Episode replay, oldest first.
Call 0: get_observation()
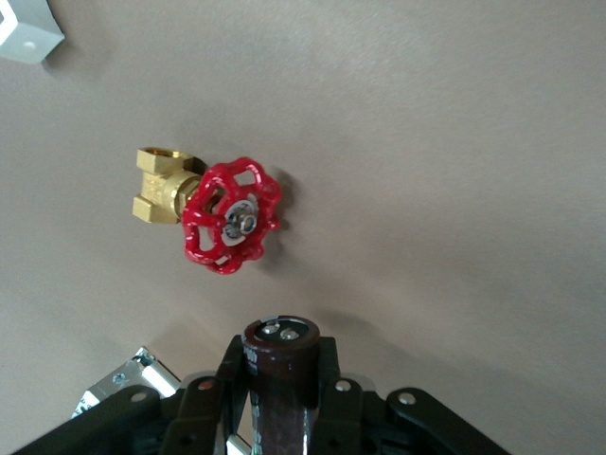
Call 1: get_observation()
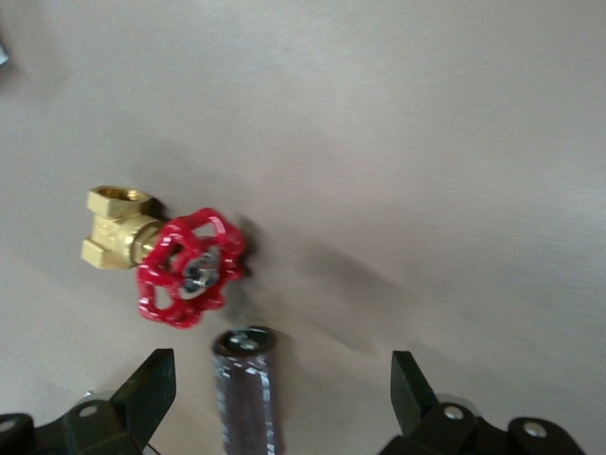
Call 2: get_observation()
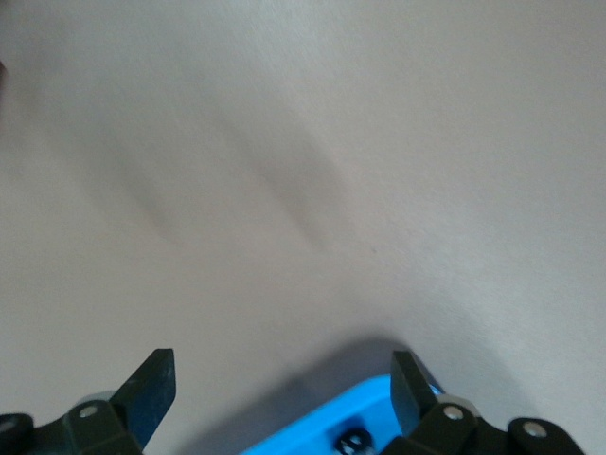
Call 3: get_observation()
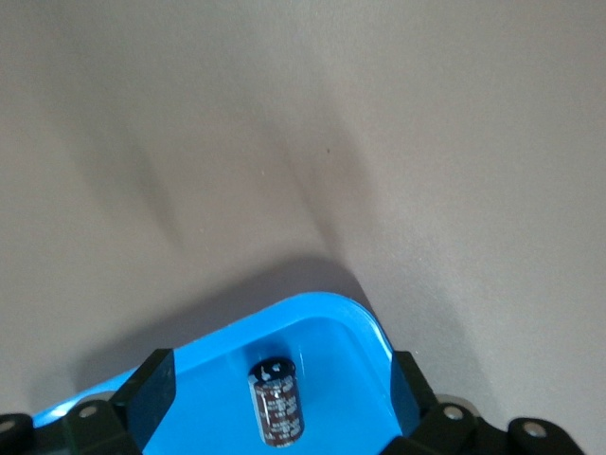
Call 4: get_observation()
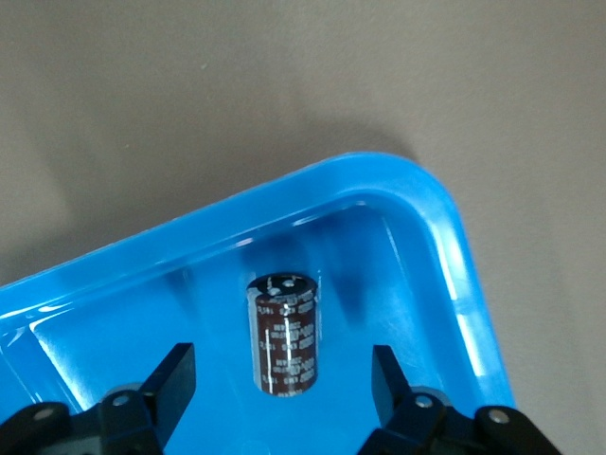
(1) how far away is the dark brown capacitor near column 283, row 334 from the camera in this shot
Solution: Around 0.148 m.
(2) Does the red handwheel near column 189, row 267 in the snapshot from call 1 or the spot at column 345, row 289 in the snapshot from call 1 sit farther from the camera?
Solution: The spot at column 345, row 289 in the snapshot from call 1 is further away.
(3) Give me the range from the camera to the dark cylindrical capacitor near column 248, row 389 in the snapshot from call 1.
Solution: The camera is 0.160 m from the dark cylindrical capacitor near column 248, row 389 in the snapshot from call 1.
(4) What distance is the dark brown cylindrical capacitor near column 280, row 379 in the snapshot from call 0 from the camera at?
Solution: The camera is 0.136 m from the dark brown cylindrical capacitor near column 280, row 379 in the snapshot from call 0.
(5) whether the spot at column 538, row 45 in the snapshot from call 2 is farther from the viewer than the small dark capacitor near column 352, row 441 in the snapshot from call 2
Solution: No.
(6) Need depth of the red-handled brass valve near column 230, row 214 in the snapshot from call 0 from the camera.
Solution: The camera is 0.148 m from the red-handled brass valve near column 230, row 214 in the snapshot from call 0.
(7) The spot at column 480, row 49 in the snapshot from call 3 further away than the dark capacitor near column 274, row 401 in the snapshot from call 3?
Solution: No.
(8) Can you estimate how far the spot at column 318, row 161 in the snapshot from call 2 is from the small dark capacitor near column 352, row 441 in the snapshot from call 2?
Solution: That's roughly 0.197 m.
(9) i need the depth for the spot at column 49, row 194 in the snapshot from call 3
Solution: About 0.225 m from the camera.
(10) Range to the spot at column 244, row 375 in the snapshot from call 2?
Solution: Roughly 0.271 m.
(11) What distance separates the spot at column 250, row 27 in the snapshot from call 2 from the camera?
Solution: I'd say 0.216 m.
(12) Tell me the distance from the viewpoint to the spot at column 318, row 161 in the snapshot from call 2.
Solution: The camera is 0.231 m from the spot at column 318, row 161 in the snapshot from call 2.
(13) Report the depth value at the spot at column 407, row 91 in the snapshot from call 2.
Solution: The spot at column 407, row 91 in the snapshot from call 2 sits about 0.218 m away.
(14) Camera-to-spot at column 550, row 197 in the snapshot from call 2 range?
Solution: 0.225 m from the camera.
